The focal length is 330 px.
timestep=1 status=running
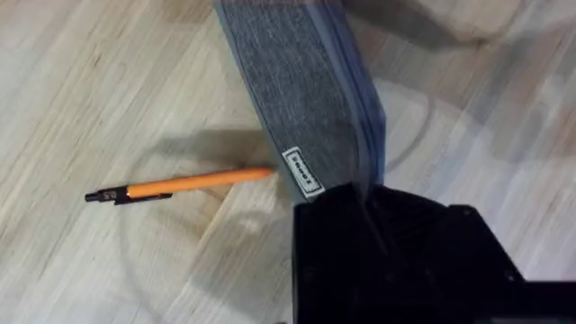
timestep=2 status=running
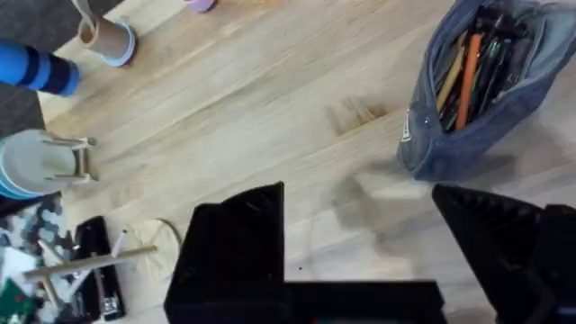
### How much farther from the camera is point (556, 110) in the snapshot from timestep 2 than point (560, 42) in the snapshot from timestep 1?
8.0 cm

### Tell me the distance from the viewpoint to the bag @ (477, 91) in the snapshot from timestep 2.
approximately 37.0 cm

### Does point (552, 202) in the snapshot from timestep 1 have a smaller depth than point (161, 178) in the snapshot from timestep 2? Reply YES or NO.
YES

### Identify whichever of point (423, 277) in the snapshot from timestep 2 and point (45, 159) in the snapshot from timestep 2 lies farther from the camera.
point (45, 159) in the snapshot from timestep 2

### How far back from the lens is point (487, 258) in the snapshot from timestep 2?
approximately 16.0 cm

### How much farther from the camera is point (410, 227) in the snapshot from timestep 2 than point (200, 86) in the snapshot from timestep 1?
15.2 cm

